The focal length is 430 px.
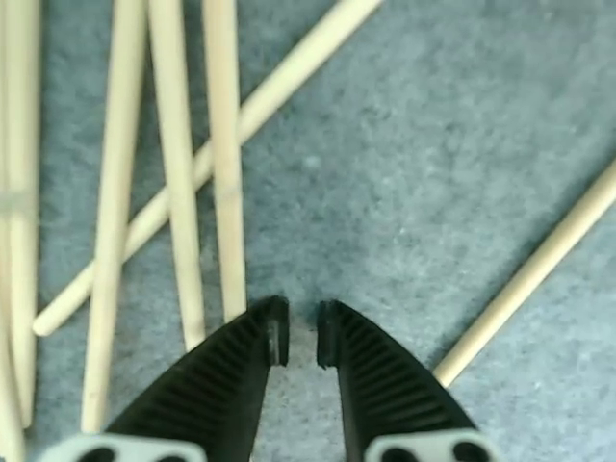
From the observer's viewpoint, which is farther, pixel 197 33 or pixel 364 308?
pixel 364 308

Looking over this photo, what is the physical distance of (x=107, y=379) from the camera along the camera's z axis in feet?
0.446

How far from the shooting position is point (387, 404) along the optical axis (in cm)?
8.7

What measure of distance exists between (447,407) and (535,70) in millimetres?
78

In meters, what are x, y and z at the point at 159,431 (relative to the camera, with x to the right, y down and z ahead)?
(-0.029, 0.036, 0.079)

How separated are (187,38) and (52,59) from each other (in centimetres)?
3.2

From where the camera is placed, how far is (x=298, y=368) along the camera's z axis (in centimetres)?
14.1

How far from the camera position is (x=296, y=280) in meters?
0.127

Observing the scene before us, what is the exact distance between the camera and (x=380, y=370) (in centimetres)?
9.5

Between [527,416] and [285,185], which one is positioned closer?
[285,185]

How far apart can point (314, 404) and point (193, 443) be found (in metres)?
0.076

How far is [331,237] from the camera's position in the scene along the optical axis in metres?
0.121

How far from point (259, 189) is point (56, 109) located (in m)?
0.052

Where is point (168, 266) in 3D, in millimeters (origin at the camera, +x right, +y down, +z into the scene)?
(-43, 10, 124)

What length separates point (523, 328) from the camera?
0.437ft

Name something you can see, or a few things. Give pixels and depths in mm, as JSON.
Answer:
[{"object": "stick", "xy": [226, 192], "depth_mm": 108}]

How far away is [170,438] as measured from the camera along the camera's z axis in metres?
0.078

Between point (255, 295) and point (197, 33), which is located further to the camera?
point (255, 295)
